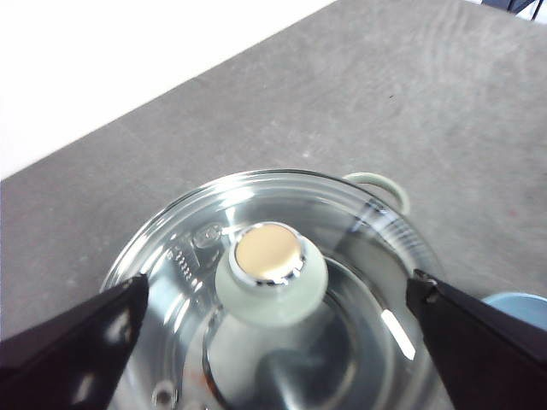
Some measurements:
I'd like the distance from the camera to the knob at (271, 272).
~22.3 cm.

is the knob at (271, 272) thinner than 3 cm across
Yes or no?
No.

